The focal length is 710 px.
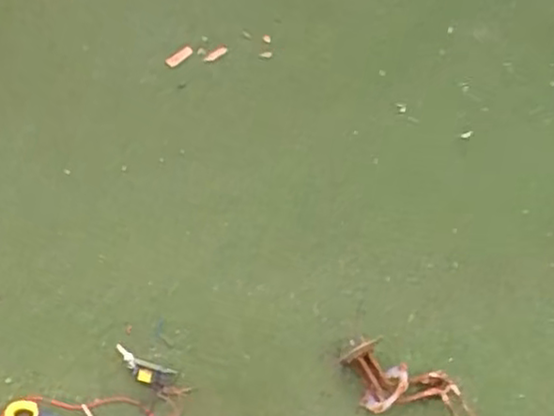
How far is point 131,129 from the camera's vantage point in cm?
194.6

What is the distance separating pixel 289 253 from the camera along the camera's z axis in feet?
5.374

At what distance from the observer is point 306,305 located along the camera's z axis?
5.134 feet

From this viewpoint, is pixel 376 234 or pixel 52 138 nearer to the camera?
pixel 376 234

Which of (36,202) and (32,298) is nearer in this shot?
(32,298)

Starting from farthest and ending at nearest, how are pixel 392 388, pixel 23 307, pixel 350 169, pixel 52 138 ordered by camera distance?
pixel 52 138
pixel 350 169
pixel 23 307
pixel 392 388

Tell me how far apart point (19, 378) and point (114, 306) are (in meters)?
0.254

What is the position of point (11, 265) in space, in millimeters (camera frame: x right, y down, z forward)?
(-649, 140, 1688)

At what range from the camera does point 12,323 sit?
1.553 meters

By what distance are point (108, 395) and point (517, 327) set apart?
2.941 feet

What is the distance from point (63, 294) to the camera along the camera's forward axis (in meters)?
1.602

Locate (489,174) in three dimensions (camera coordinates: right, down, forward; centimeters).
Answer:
(53.3, -8.2, 182.6)

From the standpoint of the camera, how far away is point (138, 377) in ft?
4.604

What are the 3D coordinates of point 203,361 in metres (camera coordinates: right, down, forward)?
(-0.155, 0.321, 1.454)

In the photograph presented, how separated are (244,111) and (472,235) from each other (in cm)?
65.8

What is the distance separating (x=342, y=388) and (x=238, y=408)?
0.715ft

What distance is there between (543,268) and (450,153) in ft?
1.282

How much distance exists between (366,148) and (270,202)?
0.308 meters

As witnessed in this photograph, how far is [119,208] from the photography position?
5.835 feet

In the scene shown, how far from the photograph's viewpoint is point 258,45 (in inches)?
80.90

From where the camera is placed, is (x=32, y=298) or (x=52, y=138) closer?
(x=32, y=298)

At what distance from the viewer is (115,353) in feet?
4.766

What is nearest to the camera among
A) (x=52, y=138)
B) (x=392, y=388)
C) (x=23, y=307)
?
(x=392, y=388)
